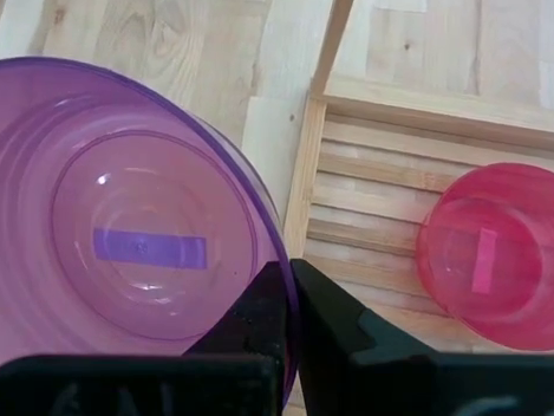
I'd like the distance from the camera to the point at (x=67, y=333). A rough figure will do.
0.13m
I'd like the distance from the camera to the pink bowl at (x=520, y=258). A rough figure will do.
0.30m
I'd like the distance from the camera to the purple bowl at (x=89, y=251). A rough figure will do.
0.13m
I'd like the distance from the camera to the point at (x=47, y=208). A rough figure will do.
0.13m
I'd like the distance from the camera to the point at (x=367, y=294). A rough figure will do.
0.29m
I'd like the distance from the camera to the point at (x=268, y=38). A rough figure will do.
0.33m
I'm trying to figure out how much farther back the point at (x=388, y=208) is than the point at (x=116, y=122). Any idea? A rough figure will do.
0.19m
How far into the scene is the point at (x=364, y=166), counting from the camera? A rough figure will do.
0.31m
